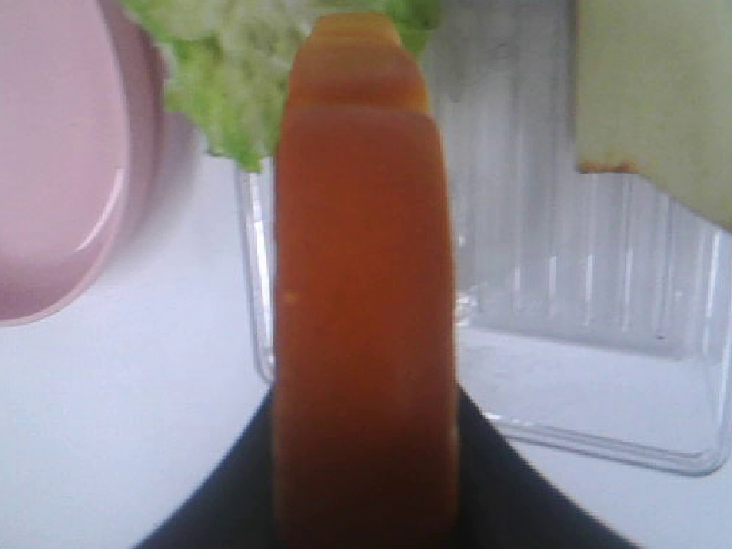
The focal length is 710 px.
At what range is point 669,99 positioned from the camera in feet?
0.48

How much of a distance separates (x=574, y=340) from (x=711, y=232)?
5.5 centimetres

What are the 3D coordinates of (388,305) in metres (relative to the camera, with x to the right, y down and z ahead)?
(0.002, 0.003, 0.073)

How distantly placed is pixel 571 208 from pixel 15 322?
0.744 feet

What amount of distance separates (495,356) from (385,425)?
186mm

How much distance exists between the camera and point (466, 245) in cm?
24.1

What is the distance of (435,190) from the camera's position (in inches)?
2.99

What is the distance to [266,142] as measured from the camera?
20.3cm

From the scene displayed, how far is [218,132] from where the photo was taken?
18.2 centimetres

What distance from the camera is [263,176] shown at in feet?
0.86

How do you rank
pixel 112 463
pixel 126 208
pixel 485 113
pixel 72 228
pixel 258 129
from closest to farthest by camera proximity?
pixel 258 129, pixel 485 113, pixel 126 208, pixel 72 228, pixel 112 463

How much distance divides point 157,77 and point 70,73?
0.04 meters

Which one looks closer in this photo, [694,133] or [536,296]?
[694,133]

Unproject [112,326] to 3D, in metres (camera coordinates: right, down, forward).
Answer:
(-0.114, 0.023, 0.322)

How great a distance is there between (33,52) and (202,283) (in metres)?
0.11

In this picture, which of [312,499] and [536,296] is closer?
[312,499]

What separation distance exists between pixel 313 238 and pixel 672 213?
169mm

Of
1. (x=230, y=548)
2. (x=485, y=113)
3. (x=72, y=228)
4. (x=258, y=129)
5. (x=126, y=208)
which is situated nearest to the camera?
(x=230, y=548)

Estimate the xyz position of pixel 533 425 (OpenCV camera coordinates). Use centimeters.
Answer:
(5.9, 5.3, 25.8)

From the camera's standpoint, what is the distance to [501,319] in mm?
247

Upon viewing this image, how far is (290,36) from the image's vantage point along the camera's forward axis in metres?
0.21

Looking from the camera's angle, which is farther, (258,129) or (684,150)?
(258,129)

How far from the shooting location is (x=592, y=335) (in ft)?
0.78
